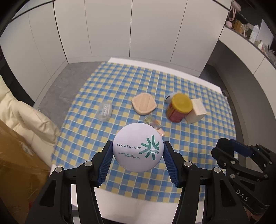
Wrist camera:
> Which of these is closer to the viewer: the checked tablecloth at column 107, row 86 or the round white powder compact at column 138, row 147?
The round white powder compact.
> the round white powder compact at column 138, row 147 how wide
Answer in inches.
Around 2.2 inches.
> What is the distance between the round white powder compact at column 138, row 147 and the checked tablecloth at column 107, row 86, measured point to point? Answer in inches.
Around 10.6 inches.
